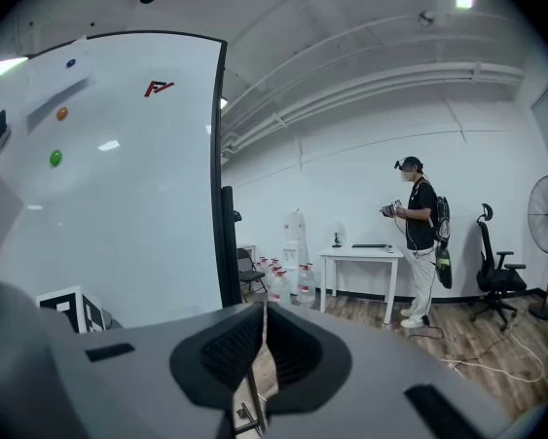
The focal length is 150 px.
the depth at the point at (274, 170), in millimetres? About 2798 millimetres.
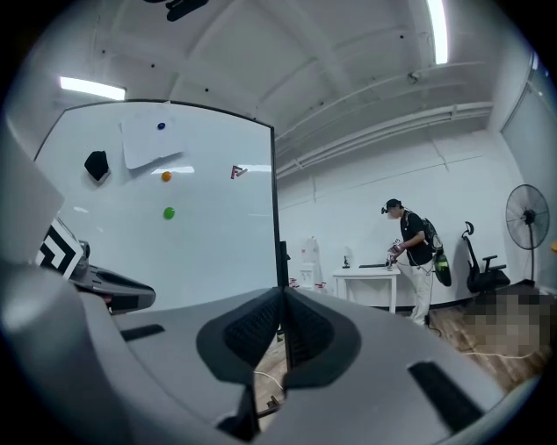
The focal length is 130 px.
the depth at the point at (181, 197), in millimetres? About 345 millimetres.
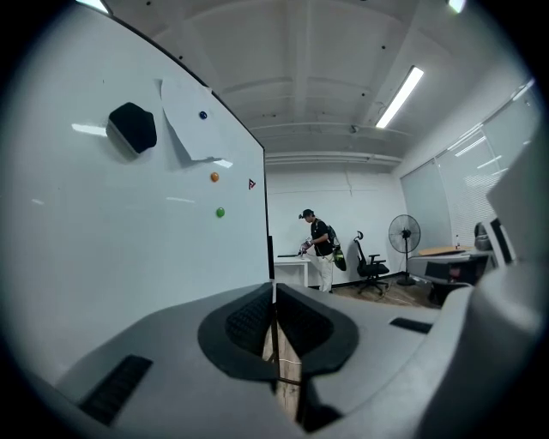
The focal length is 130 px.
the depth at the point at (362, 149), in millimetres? About 2633 millimetres.
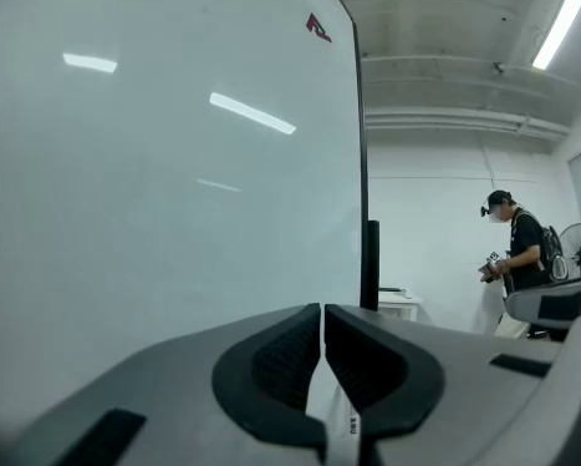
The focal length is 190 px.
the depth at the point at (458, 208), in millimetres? About 1746 millimetres.
